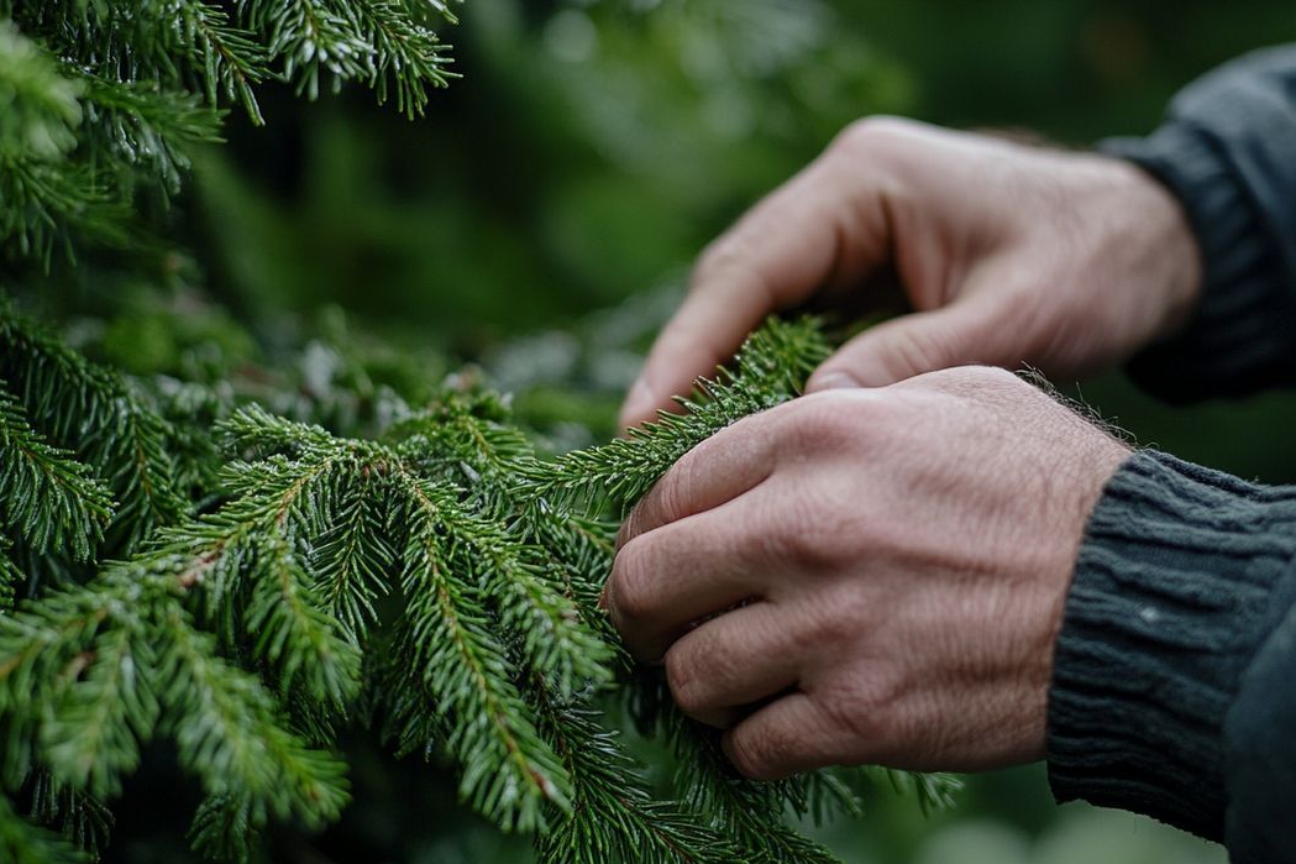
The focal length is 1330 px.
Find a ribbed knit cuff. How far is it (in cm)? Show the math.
Location: (1166, 634)
Edge pixels: (1116, 804), (1213, 472)
Span in pixels = √((1213 - 1116)² + (804 - 472)²) = 346 px
Physical span ≈ 8.0 cm
Depth = focal length · physical span / span in pixels = 1330 · 8.0 / 346 = 30.8 cm
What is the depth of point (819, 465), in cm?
30.9
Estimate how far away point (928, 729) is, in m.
0.312
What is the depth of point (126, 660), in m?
0.268
